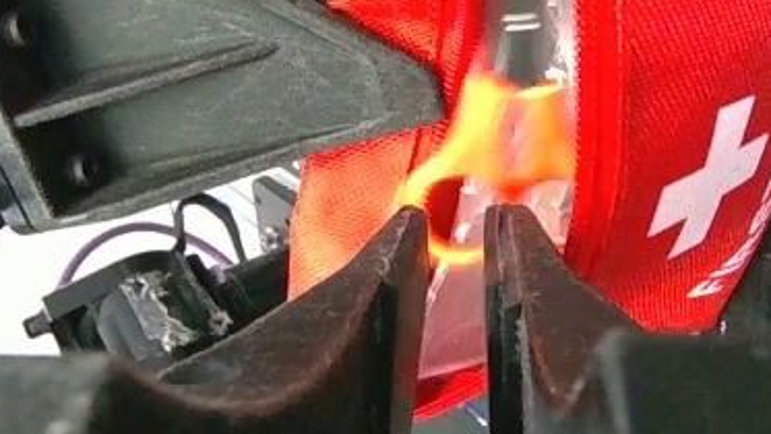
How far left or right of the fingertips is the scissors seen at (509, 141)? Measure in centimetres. 1.0 right
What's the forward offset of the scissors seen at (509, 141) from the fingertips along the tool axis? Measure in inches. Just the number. 0.8
